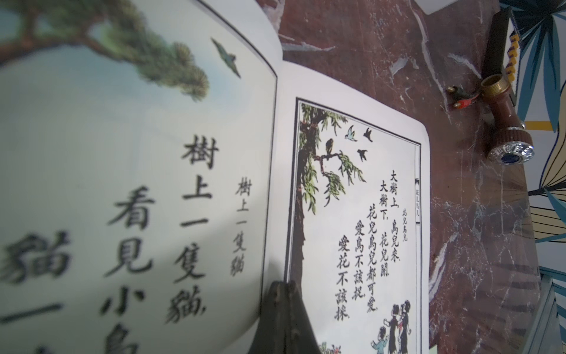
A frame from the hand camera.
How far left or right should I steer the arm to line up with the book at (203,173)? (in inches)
Left 1.0in.
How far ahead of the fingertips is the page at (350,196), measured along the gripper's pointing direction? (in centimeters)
~4.4cm.
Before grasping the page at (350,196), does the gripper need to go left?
No.
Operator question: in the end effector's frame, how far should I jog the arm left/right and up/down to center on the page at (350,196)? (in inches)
Right 1.7in, then up 0.8in.
